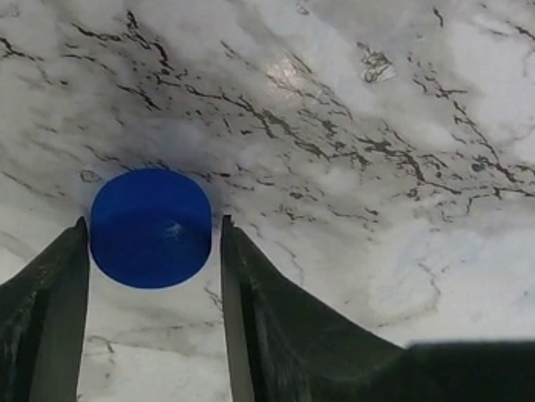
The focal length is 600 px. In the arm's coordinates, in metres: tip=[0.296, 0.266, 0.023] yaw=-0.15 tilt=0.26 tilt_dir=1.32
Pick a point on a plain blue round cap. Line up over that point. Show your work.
Plain blue round cap: pixel (152, 212)
Spot straight below the gripper: (154, 237)
Gap right in the image ~ -0.001 m
Gap up in the image ~ 0.012 m
Image right, in the arm's axes = (cos(yaw), sin(yaw)) = (cos(-0.15), sin(-0.15)) = (0.989, -0.149)
Image up, in the arm's axes = (-sin(yaw), cos(yaw)) = (0.149, 0.989)
Move = gap right * image right + gap up * image up = -0.001 * (0.989, -0.149) + 0.012 * (0.149, 0.989) = (0.001, 0.012) m
New position = tip + move = (0.296, 0.266) + (0.001, 0.012) = (0.297, 0.278) m
Distance to move = sqrt(0.001**2 + 0.012**2) = 0.012 m
Lined up before moving (within 0.02 m)? 0.012 < 0.02, so yes
